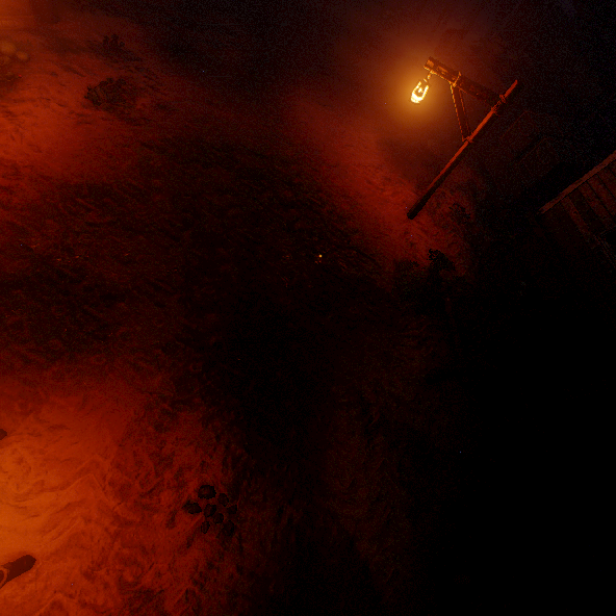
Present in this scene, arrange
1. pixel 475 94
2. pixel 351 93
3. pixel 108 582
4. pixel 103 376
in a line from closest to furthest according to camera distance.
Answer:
pixel 108 582, pixel 103 376, pixel 475 94, pixel 351 93

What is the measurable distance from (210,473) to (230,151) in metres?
6.62

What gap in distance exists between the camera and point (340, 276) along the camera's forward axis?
6924 mm

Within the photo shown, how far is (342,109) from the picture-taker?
9765mm

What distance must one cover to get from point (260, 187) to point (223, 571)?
6778 millimetres

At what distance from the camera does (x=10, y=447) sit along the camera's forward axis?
4.16 m

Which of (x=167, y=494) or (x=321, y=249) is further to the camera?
(x=321, y=249)

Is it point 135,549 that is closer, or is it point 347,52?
point 135,549

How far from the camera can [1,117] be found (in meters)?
6.19

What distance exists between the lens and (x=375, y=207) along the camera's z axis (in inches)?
324

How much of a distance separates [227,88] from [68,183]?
487 centimetres

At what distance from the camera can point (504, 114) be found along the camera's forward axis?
12.4 meters

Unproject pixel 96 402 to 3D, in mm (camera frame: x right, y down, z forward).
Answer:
(-2948, 1307, 4654)

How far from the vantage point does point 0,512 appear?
3885 millimetres

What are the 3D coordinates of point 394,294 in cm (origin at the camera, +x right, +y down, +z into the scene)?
(187, -29, 717)

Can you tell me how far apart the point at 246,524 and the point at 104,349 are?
3.23 meters

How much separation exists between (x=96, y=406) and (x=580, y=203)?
10.1 metres

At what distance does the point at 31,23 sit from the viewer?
7.29 metres

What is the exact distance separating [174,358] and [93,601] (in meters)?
2.91

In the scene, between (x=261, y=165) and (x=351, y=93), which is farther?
(x=351, y=93)

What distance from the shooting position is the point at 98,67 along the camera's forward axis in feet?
24.7

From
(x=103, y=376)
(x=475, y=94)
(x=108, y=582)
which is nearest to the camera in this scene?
(x=108, y=582)

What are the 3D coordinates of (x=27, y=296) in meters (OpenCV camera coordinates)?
(-4.21, -0.18, 4.99)
